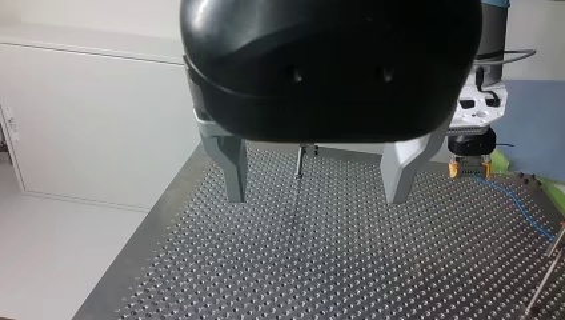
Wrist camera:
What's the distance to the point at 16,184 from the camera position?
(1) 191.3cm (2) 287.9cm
(1)

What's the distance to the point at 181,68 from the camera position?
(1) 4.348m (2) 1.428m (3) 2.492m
(2)

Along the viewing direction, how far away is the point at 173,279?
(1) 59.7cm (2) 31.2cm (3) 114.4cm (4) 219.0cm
(1)

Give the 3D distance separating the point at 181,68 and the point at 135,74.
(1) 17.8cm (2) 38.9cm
(1)

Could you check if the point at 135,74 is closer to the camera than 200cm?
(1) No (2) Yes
(2)

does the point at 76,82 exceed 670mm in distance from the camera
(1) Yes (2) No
(1)

